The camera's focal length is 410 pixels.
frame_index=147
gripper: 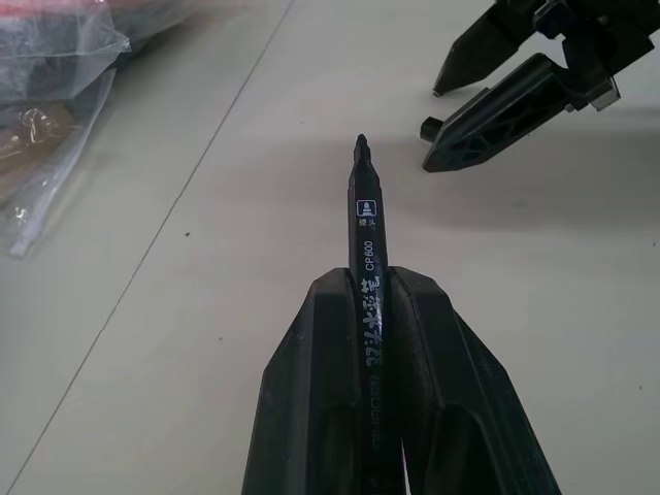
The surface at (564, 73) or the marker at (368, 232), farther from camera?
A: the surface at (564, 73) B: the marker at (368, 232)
A
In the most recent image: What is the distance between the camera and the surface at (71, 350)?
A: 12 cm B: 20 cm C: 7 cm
B
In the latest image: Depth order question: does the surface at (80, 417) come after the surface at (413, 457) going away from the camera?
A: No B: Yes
B
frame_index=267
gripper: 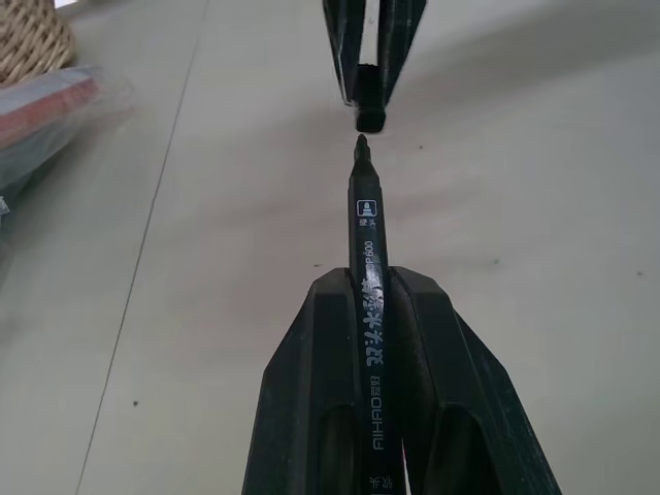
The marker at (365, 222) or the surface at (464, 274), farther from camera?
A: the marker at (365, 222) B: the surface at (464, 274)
B
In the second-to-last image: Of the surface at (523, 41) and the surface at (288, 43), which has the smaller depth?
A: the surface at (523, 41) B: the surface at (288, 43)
A
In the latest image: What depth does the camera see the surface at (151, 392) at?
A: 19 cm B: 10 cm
A
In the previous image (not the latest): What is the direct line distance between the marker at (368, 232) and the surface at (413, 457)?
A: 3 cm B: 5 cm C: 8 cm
B
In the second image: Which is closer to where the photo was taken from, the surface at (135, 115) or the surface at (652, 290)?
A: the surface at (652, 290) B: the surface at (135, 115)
A
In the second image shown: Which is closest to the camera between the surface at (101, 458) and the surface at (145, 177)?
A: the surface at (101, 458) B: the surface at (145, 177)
A
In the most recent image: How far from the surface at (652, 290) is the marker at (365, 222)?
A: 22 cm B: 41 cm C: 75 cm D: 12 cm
D
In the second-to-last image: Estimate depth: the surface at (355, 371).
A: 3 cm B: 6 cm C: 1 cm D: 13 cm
B
